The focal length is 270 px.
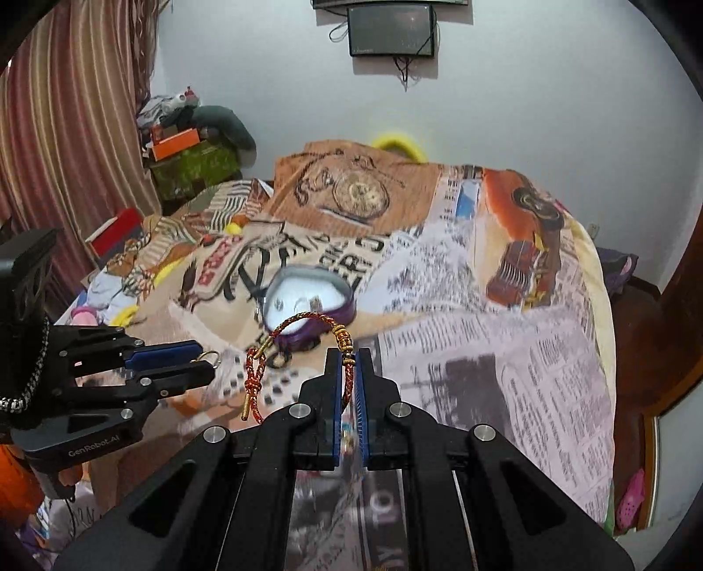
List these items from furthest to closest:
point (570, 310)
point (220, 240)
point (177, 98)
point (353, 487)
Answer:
point (177, 98) > point (220, 240) > point (570, 310) > point (353, 487)

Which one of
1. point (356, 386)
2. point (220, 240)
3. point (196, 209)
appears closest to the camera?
point (356, 386)

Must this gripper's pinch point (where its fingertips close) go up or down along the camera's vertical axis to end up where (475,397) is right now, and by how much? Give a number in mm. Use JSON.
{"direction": "down", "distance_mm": 56}

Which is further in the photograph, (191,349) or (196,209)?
(196,209)

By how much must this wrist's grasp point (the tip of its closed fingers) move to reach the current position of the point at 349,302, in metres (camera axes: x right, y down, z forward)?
(0.006, -0.024, 0.156)

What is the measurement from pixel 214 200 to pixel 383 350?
1059mm

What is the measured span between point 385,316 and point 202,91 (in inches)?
78.37

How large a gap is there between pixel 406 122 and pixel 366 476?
1.42m

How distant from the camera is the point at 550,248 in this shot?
16.50 inches

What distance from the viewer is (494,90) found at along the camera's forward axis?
849 millimetres

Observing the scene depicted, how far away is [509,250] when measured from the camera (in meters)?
0.41

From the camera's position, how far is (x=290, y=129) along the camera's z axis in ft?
4.50

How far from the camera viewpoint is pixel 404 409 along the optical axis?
77 millimetres

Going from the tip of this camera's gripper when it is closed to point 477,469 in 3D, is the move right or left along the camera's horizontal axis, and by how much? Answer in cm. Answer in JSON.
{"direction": "right", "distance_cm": 3.4}

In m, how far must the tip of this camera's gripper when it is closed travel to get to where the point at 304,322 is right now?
0.14

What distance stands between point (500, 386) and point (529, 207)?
0.48 m

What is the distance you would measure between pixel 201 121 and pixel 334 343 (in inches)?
61.43

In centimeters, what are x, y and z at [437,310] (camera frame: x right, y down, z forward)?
(9.6, 2.0, 26.3)

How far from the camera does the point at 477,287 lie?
1.006ft

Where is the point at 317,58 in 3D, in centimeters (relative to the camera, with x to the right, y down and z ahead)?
(-13.4, -120.4, 102.2)

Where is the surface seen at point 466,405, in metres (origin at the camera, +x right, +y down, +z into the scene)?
(0.103, 0.096, 0.195)

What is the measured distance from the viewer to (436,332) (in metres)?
0.24

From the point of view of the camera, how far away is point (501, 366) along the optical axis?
0.726ft

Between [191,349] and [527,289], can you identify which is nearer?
[191,349]

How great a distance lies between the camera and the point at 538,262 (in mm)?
402

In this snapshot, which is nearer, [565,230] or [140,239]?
[565,230]

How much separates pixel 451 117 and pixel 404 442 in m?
1.40
